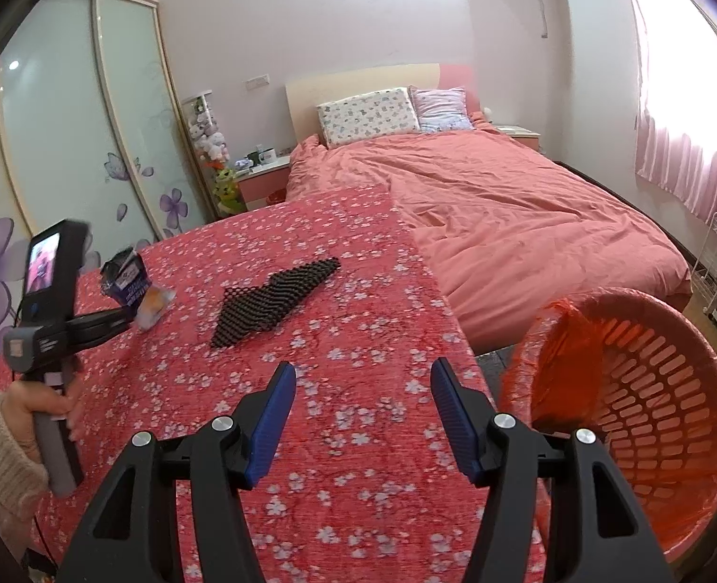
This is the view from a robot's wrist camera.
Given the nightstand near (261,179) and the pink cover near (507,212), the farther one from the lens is the nightstand.
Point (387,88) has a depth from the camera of 167.3 centimeters.
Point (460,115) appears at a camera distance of 170.0 centimeters.
